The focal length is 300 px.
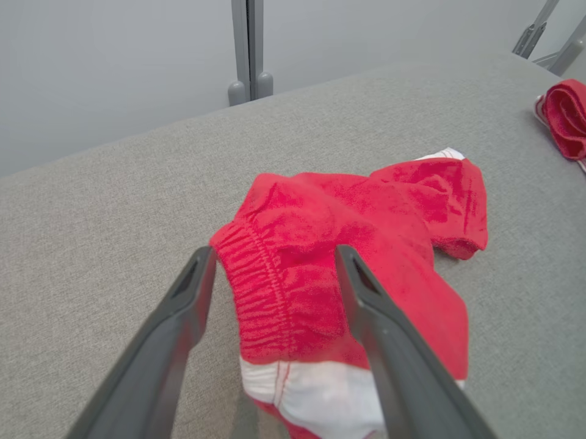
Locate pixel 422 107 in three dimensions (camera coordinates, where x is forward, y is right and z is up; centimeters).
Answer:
(39.4, 16.5, 14.5)

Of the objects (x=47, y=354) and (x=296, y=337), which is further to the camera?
(x=47, y=354)

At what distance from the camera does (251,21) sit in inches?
23.16

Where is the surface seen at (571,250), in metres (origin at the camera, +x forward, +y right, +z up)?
(0.275, 0.257, -0.029)

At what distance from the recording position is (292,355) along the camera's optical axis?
112 mm

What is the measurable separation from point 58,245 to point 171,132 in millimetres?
179

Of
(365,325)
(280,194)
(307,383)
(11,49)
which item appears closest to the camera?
(365,325)

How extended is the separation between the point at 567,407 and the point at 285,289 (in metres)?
0.249

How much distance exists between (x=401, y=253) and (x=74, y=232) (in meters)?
0.270

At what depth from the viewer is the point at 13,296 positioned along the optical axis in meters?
0.219

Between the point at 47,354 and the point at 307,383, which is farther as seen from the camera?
the point at 47,354

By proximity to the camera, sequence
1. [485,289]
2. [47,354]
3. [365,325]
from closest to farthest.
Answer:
[365,325]
[47,354]
[485,289]

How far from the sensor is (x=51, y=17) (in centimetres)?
41.7

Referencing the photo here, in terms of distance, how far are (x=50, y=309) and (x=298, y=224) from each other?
216 mm

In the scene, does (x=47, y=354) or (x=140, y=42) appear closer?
(x=47, y=354)

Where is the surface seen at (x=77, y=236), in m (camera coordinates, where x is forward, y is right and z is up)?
(0.254, -0.189, -0.015)

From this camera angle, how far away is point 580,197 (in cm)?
31.4

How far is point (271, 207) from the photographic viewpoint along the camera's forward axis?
134 mm

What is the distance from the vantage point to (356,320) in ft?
0.269

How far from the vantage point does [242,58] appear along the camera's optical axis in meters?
0.625

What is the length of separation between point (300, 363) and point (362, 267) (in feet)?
0.164

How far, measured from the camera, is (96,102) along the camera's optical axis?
0.531 meters

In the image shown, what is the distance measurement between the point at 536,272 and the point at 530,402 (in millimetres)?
108
